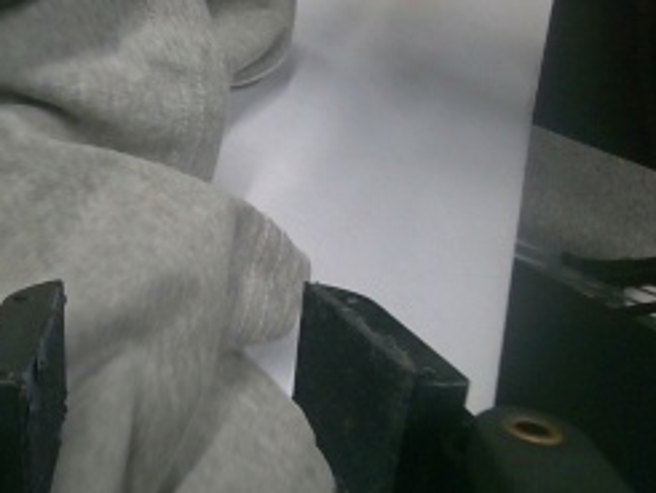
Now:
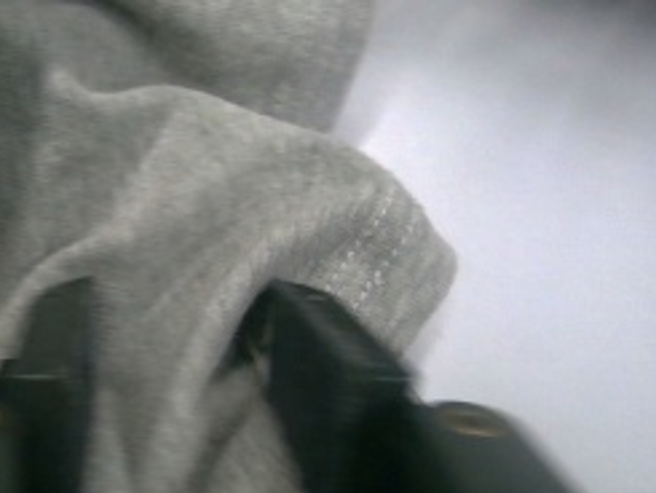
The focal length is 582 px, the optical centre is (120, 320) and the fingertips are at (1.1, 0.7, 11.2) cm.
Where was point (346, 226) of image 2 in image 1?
[245, 254]
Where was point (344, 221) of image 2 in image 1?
[243, 250]
